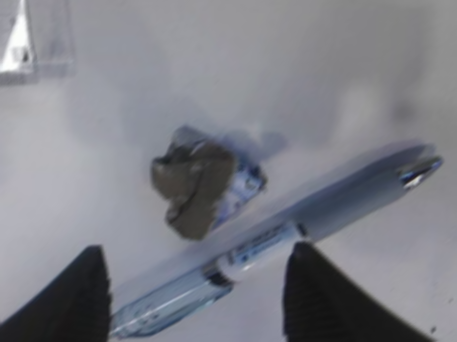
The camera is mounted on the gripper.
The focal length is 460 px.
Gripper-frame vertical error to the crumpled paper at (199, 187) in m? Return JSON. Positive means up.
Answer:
{"up_m": 0.002}
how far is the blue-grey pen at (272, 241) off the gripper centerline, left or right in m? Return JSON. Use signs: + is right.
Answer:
{"right_m": 0.030}
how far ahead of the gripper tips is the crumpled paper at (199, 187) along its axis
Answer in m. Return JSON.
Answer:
{"estimate_m": 0.035}
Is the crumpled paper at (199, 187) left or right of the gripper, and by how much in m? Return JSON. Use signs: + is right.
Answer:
{"right_m": 0.002}
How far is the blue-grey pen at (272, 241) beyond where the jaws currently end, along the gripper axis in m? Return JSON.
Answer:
{"estimate_m": 0.043}
